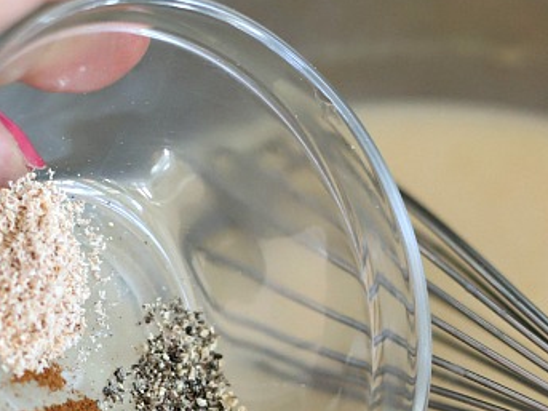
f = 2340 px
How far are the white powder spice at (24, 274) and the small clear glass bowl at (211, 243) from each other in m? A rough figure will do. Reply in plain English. They're about 0.05 meters apart.
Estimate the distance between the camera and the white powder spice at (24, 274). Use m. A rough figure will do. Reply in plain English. About 0.32 meters.
